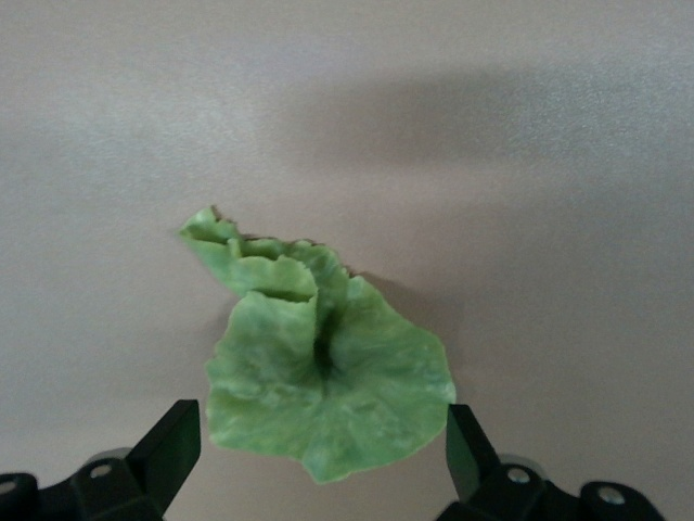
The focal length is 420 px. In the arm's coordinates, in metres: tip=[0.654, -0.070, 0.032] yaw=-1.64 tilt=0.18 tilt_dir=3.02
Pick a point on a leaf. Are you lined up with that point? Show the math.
Leaf: at (325, 375)
Going straight down, the gripper lands at: (328, 387)
Error right in the picture ≈ 0.000 m
Error up in the picture ≈ 0.006 m
Picture right, in the arm's axes = (cos(yaw), sin(yaw)) = (cos(-1.64), sin(-1.64)) = (-0.069, -0.998)
Picture up, in the arm's axes = (-sin(yaw), cos(yaw)) = (0.998, -0.069)
Move = error right × picture right + error up × picture up = 0.000 × (-0.069, -0.998) + 0.006 × (0.998, -0.069) = (0.006, 0.000) m
New position = tip + move = (0.654, -0.070) + (0.006, 0.000) = (0.660, -0.070) m
Distance to move = √(0.006² + 0.000²) = 0.006 m
Lined up (within 0.02 m)? 0.006 < 0.02, so yes
